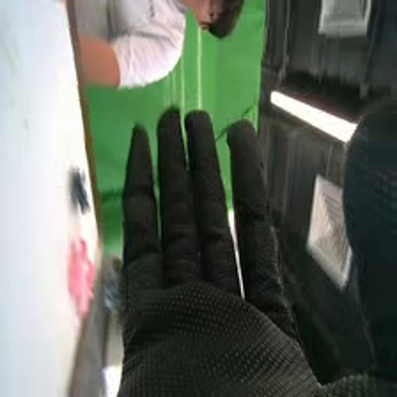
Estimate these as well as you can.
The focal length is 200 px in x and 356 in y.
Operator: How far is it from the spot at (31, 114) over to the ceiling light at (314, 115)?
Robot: ~242 centimetres
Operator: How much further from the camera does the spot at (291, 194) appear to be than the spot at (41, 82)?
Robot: ~238 centimetres
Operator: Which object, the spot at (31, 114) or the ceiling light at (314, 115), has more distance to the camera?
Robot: the ceiling light at (314, 115)
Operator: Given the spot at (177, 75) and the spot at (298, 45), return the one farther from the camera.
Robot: the spot at (298, 45)
